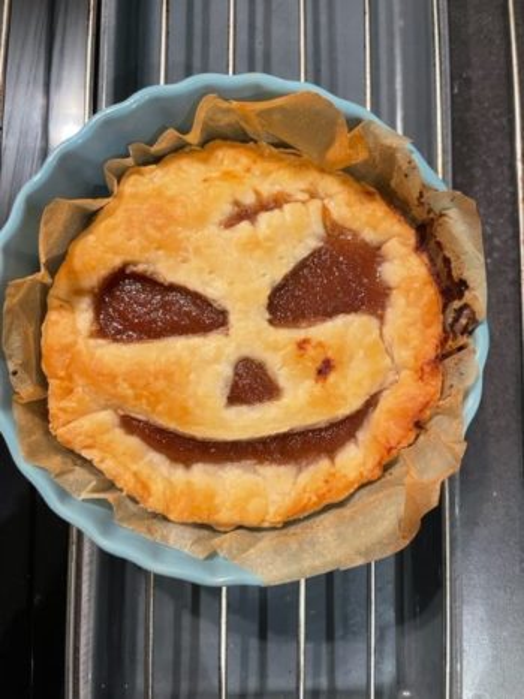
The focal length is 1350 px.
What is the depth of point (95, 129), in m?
0.773
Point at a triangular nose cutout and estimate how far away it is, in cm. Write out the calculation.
Position in the image: (252, 383)
Opposite edges: (232, 377), (279, 392)
Size in pixels = sqrt((279 - 232)^2 + (392 - 377)^2) = 49 px
Actual size ≈ 2.8 cm
Depth = focal length * actual size / size in pixels = 1350 * 2.8 / 49 = 77.1 cm
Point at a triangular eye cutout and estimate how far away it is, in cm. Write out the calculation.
Position in the image: (151, 310)
Opposite edges: (95, 304), (226, 316)
Size in pixels = sqrt((226 - 95)^2 + (316 - 304)^2) = 132 px
Actual size ≈ 7.6 cm
Depth = focal length * actual size / size in pixels = 1350 * 7.6 / 132 = 77.7 cm
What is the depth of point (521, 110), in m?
0.924
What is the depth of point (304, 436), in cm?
78.1
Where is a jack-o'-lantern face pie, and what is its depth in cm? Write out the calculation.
Position in the image: (243, 336)
Opposite edges: (45, 371), (440, 300)
Size in pixels = sqrt((440 - 45)^2 + (371 - 300)^2) = 401 px
Actual size ≈ 23.0 cm
Depth = focal length * actual size / size in pixels = 1350 * 23.0 / 401 = 77.4 cm
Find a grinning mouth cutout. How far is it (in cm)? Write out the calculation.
Position in the image: (252, 448)
Opposite edges: (129, 433), (354, 436)
Size in pixels = sqrt((354 - 129)^2 + (436 - 433)^2) = 225 px
Actual size ≈ 13.0 cm
Depth = focal length * actual size / size in pixels = 1350 * 13.0 / 225 = 78.0 cm
